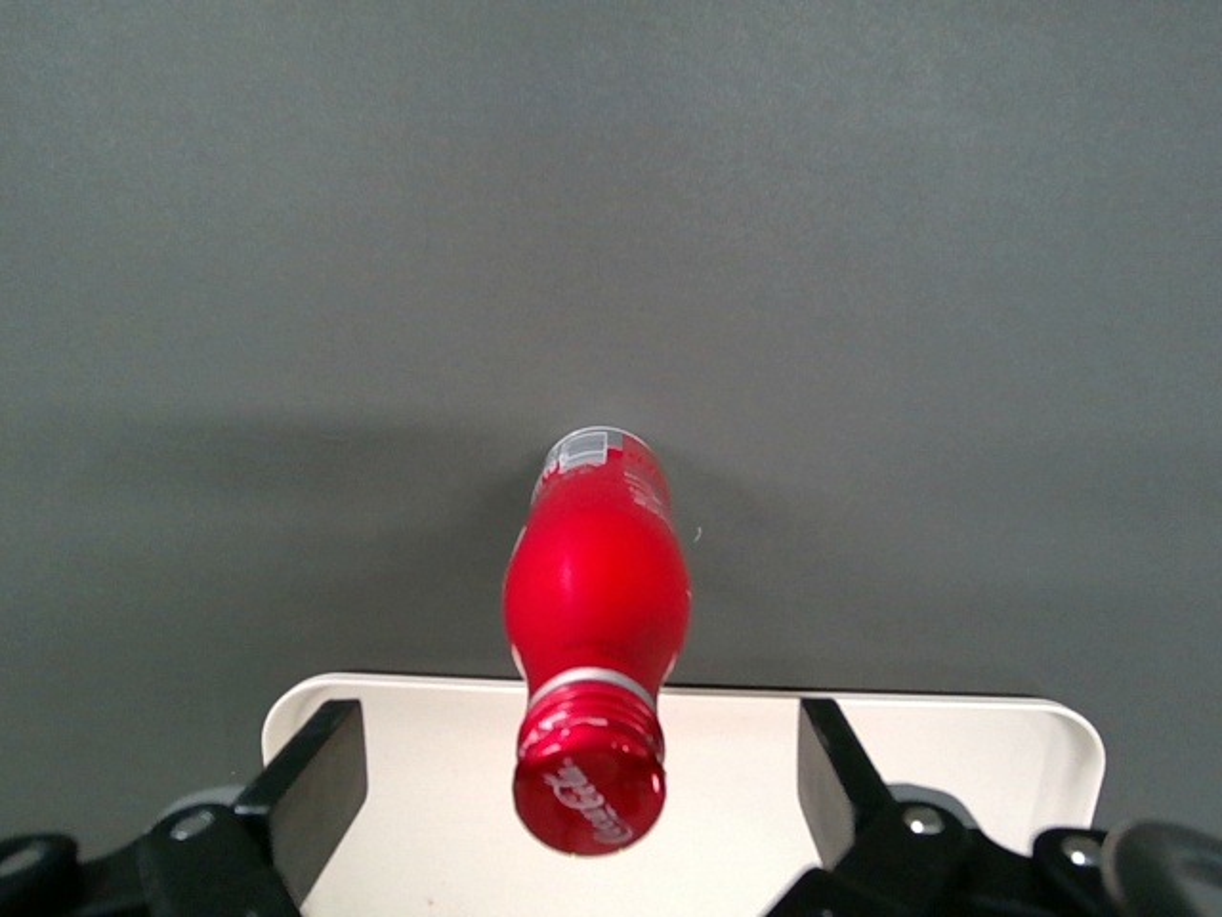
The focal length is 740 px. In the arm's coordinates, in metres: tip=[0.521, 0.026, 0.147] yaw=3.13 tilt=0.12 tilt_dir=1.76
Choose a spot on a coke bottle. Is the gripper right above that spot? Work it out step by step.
Coke bottle: at (596, 581)
Where the gripper would land: (573, 712)
Gap right in the image ≈ 0.006 m
Gap up in the image ≈ 0.020 m
Image right, in the arm's axes = (cos(yaw), sin(yaw)) = (cos(3.13), sin(3.13)) = (-1.000, 0.012)
Image up, in the arm's axes = (-sin(yaw), cos(yaw)) = (-0.012, -1.000)
Move = gap right × image right + gap up × image up = 0.006 × (-1.000, 0.012) + 0.020 × (-0.012, -1.000) = (-0.006, -0.020) m
Target = tip + move = (0.521, 0.026) + (-0.006, -0.020) = (0.515, 0.006) m
Distance to move = √((-0.006)² + (-0.020)²) = 0.021 m
Lined up (within 0.02 m)? 0.021 ≥ 0.02, so no
